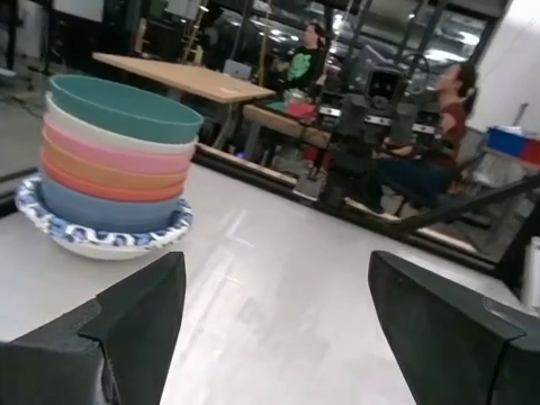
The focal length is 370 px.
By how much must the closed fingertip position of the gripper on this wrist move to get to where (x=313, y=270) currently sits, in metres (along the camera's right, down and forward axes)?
(0.059, 0.078, 0.419)

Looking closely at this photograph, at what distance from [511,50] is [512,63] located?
0.515 ft

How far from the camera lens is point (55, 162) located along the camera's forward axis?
1.102ft

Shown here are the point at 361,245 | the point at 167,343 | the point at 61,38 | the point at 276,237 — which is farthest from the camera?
the point at 61,38

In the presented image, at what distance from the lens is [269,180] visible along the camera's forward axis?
2.820 feet

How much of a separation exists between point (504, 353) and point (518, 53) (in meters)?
5.564

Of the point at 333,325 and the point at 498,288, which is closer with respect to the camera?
the point at 333,325

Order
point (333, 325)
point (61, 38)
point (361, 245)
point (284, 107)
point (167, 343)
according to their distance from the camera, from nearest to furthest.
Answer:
point (167, 343) < point (333, 325) < point (361, 245) < point (284, 107) < point (61, 38)

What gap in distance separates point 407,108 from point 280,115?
1.769m

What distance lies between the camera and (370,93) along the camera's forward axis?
2.012ft

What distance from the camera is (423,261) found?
0.717 meters

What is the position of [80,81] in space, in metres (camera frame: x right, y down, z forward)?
(-0.208, -0.132, 0.383)

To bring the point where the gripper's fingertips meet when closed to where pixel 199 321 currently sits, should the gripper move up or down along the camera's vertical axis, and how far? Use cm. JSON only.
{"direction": "down", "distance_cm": 9.4}

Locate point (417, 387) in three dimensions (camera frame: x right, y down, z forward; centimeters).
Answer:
(3.4, 4.2, 8.4)

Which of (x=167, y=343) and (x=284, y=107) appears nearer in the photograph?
(x=167, y=343)

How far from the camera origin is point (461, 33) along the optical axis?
4.600 meters

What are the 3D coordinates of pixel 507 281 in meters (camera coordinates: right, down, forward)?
(0.475, 0.159, 0.757)

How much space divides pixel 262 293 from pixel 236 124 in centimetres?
239.6

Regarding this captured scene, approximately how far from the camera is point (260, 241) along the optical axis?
0.565 m

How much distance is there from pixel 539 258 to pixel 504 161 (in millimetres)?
3416

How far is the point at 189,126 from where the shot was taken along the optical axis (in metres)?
0.358

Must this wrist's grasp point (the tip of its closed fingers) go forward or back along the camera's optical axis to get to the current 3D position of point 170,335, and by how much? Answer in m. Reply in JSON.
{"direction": "back", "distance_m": 0.021}

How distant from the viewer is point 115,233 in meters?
0.348

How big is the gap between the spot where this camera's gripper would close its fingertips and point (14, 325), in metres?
0.264

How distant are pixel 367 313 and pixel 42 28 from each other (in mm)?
4904

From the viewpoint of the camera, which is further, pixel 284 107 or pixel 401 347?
pixel 284 107

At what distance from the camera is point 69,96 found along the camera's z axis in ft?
1.022
